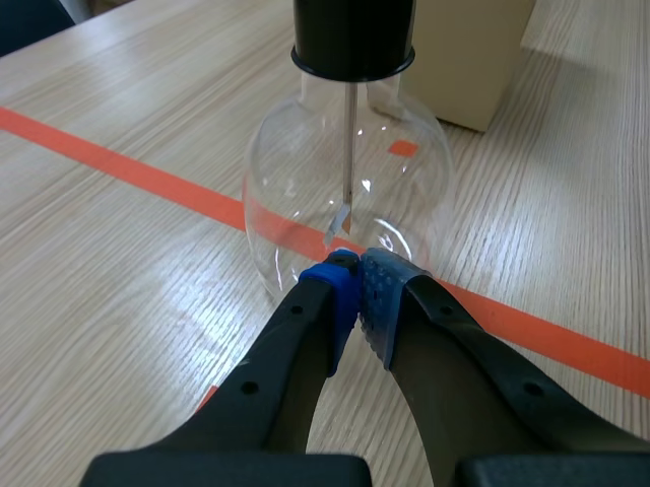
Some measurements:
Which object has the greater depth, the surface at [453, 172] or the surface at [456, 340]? the surface at [453, 172]
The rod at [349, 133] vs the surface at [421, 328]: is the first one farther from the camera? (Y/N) Y
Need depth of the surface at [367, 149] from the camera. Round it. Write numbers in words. fourteen centimetres
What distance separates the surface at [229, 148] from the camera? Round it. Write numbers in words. twenty-eight centimetres
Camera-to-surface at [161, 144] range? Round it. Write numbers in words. twenty-nine centimetres
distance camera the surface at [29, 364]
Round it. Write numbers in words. eighteen centimetres
